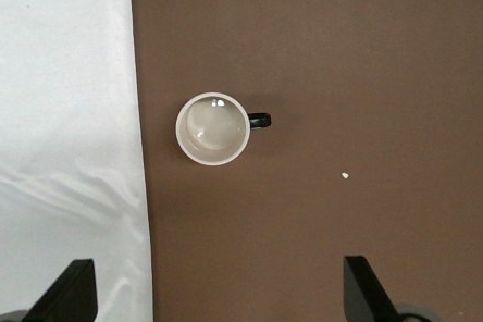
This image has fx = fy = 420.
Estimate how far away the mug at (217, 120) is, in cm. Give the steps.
Physical size ≈ 10.4 cm
Opposite edges: (197, 161), (229, 97)
Size in the image = sqrt((229 - 197)^2 + (161 - 97)^2) = 72 px
Depth = focal length * physical size / size in the image = 420 * 10.4 / 72 = 60.7 cm
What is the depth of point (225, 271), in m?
0.647
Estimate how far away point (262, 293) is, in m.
0.652
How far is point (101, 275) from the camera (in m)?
0.637
